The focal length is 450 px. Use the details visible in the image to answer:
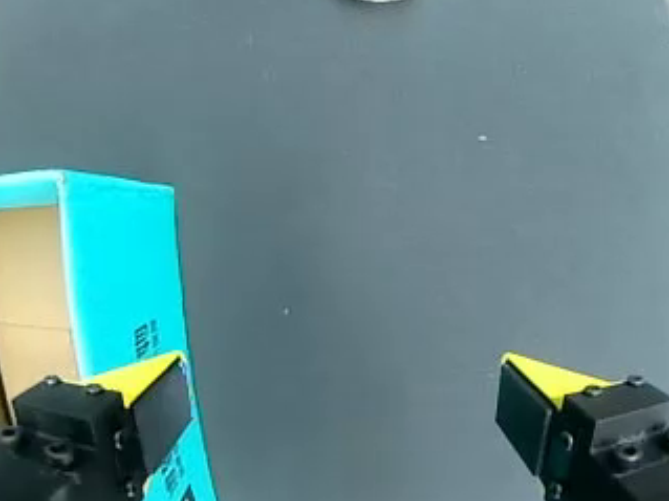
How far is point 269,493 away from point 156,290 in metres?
0.208

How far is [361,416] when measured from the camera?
0.333 m

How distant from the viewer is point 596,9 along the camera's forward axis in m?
0.295

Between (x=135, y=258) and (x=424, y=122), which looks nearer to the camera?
(x=135, y=258)

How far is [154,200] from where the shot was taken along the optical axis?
0.274 metres

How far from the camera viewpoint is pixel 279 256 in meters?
0.319

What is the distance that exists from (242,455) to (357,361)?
13.0cm

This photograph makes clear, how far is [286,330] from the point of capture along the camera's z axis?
32.5cm

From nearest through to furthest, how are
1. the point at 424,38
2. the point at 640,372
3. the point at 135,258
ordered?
the point at 135,258 → the point at 424,38 → the point at 640,372

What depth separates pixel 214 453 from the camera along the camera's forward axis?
33.8 centimetres

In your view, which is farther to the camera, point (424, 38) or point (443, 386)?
point (443, 386)

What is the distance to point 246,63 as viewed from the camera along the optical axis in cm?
30.3

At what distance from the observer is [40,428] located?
0.069m

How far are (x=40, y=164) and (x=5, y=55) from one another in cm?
12.4

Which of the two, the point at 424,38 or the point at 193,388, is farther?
the point at 193,388

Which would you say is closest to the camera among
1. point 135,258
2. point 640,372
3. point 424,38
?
point 135,258

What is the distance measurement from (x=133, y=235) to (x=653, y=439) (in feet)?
0.835

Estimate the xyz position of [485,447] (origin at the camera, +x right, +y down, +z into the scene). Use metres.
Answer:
(0.126, 0.171, 0.337)

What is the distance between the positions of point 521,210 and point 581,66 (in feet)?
0.446

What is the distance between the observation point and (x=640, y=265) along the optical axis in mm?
319

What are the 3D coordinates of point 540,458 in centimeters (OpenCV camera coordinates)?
(4.5, 4.7, 8.4)

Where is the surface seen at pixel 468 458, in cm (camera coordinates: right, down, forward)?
(11.2, 18.0, 33.8)

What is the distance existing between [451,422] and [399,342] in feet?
0.281
